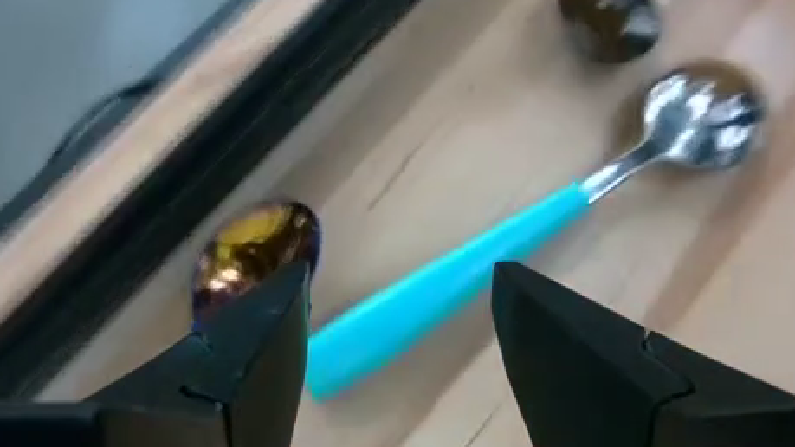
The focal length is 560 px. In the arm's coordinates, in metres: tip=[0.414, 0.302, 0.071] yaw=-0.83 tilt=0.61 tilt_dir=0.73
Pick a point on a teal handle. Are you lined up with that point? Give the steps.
Teal handle: at (381, 326)
Going straight down, the gripper lands at: (391, 304)
Gap right in the image: about -0.003 m
Gap up in the image: about -0.006 m
Image right, in the arm's axes = (cos(yaw), sin(yaw)) = (cos(-0.83), sin(-0.83)) = (0.675, -0.738)
Image up, in the arm's axes = (-sin(yaw), cos(yaw)) = (0.738, 0.675)
Move = gap right * image right + gap up * image up = -0.003 * (0.675, -0.738) + (-0.006) * (0.738, 0.675) = (-0.006, -0.002) m
Goal = tip + move = (0.414, 0.302) + (-0.006, -0.002) = (0.408, 0.300) m
Length of the move = sqrt((-0.006)^2 + (-0.002)^2) = 0.006 m
Lined up (within 0.02 m)? 0.006 < 0.02, so yes
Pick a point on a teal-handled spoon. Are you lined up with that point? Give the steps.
Teal-handled spoon: at (705, 106)
Going straight down, the gripper lands at: (391, 304)
Gap right in the image: about 0.107 m
Gap up in the image: about 0.065 m
Image right, in the arm's axes = (cos(yaw), sin(yaw)) = (cos(-0.83), sin(-0.83)) = (0.675, -0.738)
Image up, in the arm's axes = (-sin(yaw), cos(yaw)) = (0.738, 0.675)
Move = gap right * image right + gap up * image up = 0.107 * (0.675, -0.738) + 0.065 * (0.738, 0.675) = (0.120, -0.035) m
Goal = tip + move = (0.414, 0.302) + (0.120, -0.035) = (0.534, 0.267) m
Length of the move = sqrt(0.120^2 + (-0.035)^2) = 0.125 m
Lined up (within 0.02 m)? 0.125 >= 0.02, so no
